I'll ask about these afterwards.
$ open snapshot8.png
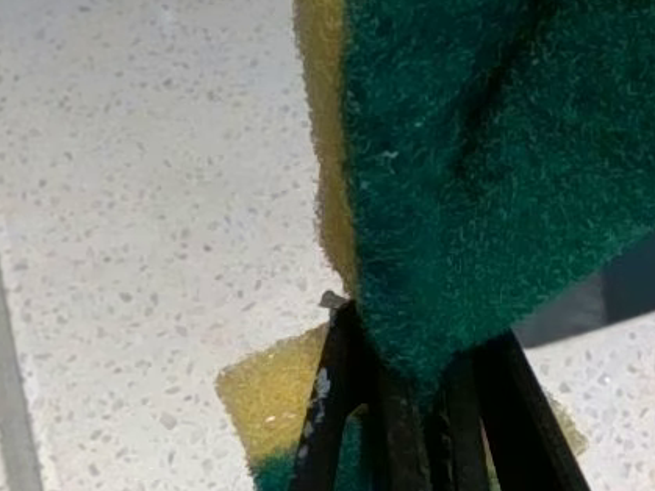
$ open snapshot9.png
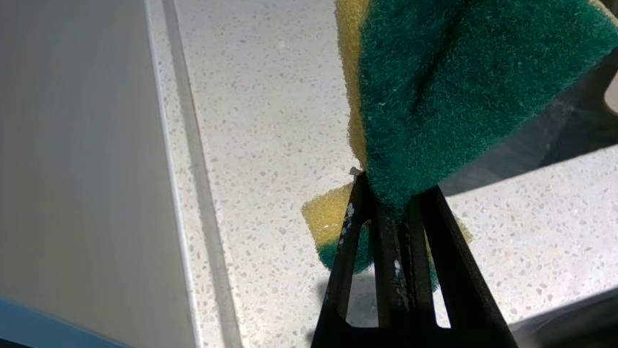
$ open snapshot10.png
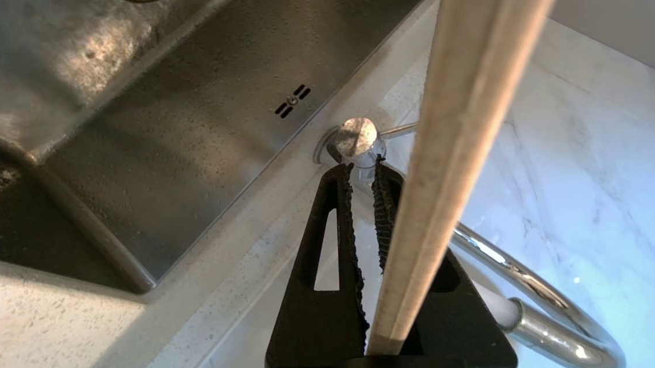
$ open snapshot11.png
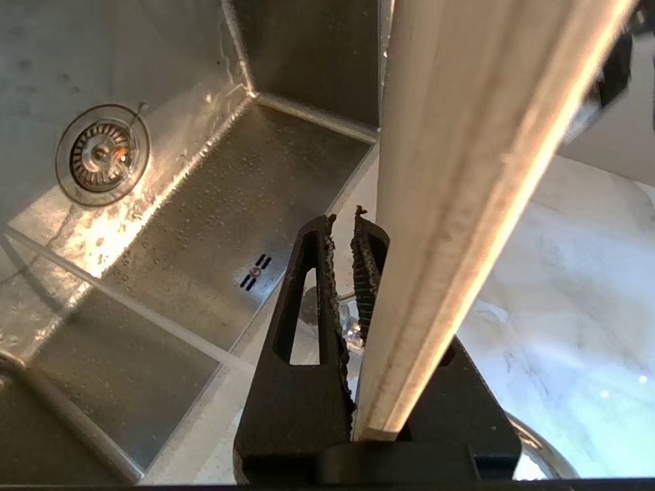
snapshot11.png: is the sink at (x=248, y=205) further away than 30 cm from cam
Yes
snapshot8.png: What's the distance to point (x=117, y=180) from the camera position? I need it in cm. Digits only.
39.8
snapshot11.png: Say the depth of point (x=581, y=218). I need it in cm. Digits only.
63.7
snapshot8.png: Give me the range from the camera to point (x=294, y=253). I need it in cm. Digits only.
37.4
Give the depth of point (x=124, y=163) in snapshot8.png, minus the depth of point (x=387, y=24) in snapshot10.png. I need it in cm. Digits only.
-6.6
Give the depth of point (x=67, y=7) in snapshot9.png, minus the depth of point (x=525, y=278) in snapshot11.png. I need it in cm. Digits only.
-32.1
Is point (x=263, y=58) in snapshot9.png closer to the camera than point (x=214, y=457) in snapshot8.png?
No
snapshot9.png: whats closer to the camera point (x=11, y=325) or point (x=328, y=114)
point (x=11, y=325)
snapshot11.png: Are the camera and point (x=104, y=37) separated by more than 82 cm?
No
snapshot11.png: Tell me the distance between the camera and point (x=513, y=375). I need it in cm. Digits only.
53.9
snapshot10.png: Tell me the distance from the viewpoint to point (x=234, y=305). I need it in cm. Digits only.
43.1
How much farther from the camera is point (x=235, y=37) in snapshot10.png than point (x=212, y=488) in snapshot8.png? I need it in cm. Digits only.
12.9
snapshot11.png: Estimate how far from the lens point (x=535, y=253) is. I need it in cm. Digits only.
61.5
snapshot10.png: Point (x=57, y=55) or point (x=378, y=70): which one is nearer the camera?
point (x=57, y=55)
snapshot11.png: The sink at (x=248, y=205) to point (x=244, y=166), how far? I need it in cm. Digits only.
6.1
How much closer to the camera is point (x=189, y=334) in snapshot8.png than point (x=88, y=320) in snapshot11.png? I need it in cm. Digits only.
13.4
